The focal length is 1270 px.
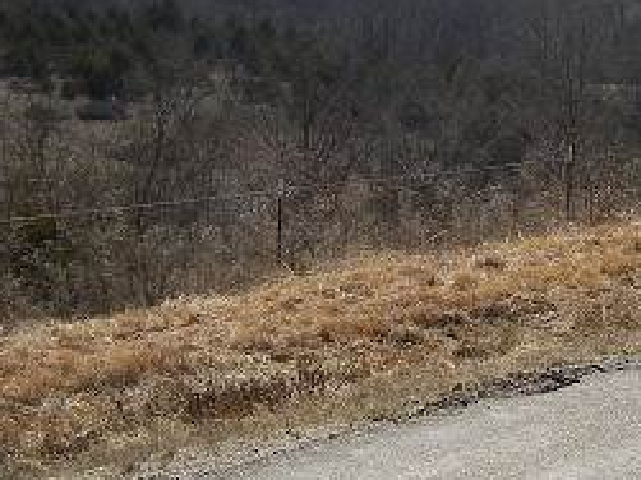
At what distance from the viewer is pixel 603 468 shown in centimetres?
584

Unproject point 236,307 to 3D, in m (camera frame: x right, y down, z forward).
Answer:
(-0.67, 0.54, 10.40)

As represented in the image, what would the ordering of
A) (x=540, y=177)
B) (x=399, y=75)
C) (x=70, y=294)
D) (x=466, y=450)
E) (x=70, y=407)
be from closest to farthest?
(x=466, y=450) < (x=70, y=407) < (x=70, y=294) < (x=540, y=177) < (x=399, y=75)

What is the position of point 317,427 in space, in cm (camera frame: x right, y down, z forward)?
(-1, 96, 664)

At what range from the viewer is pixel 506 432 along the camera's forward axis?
6457mm

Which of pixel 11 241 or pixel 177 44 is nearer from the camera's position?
pixel 11 241

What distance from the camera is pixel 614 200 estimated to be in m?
17.7

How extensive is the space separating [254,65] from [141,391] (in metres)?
64.1

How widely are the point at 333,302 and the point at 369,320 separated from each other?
985 millimetres

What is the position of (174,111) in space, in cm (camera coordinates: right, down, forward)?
(-394, -352, 3479)

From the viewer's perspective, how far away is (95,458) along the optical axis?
6386mm

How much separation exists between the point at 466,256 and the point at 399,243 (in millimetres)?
2660

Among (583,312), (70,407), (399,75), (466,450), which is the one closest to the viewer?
(466,450)

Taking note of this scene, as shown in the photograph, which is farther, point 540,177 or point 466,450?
point 540,177

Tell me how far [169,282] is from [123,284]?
0.49 m

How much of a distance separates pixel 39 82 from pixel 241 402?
6119 centimetres

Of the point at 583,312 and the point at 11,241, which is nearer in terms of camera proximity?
the point at 583,312

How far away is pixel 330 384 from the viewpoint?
774 cm

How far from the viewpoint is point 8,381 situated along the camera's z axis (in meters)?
7.90

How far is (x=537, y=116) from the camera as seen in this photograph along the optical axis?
47.9 metres

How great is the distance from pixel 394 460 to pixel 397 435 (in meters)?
0.41

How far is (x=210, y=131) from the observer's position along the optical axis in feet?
106

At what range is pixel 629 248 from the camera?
11.8 meters
